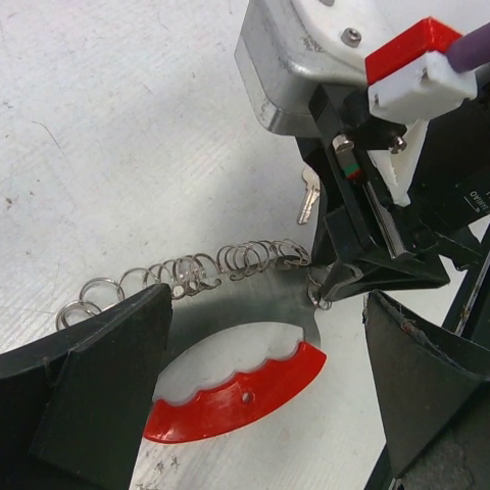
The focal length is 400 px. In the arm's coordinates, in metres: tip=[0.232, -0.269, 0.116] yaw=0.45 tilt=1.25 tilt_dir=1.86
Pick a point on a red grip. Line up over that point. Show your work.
Red grip: at (222, 408)
Where the gripper would land: (198, 327)
Error right in the image ~ 0.017 m
Error up in the image ~ -0.045 m
Image right, in the arm's axes = (cos(yaw), sin(yaw)) = (cos(0.45), sin(0.45)) = (0.900, 0.435)
Image up, in the arm's axes = (-sin(yaw), cos(yaw)) = (-0.435, 0.900)
Move = error right * image right + error up * image up = 0.017 * (0.900, 0.435) + (-0.045) * (-0.435, 0.900) = (0.035, -0.033) m
Goal = tip + move = (0.232, -0.269) + (0.035, -0.033) = (0.267, -0.302) m
Distance to move = sqrt(0.035**2 + (-0.033)**2) = 0.048 m
Lined up before the move (within 0.02 m)? 0.048 >= 0.02, so no
